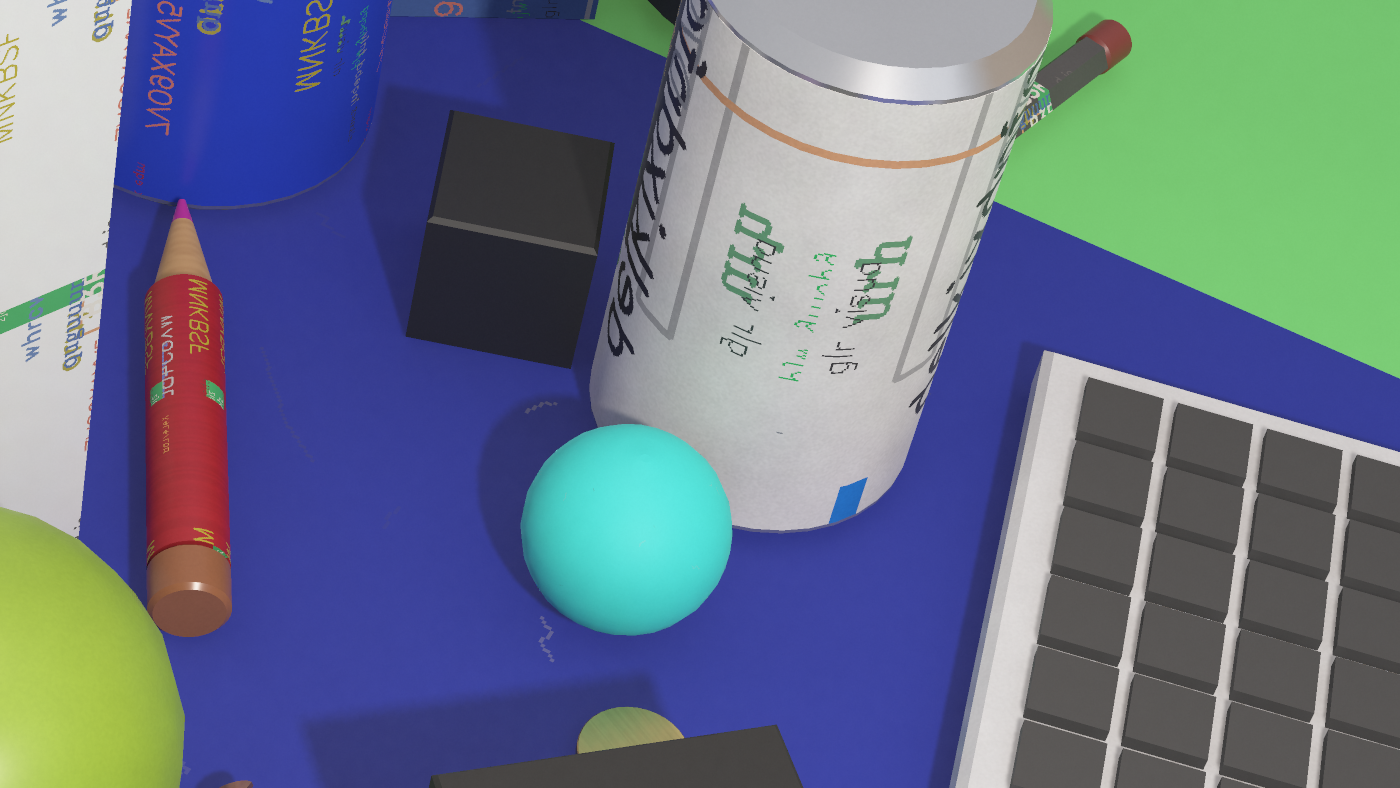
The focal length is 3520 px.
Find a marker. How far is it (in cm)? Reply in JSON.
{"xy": [186, 441], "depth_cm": 66.3}
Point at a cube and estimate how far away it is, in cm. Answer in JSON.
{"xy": [511, 239], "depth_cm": 69.3}
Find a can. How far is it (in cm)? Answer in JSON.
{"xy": [809, 236], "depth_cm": 63.4}
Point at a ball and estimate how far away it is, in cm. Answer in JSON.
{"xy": [626, 529], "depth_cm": 64.3}
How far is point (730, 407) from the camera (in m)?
0.67
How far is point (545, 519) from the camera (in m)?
0.65
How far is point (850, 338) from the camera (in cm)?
65.4
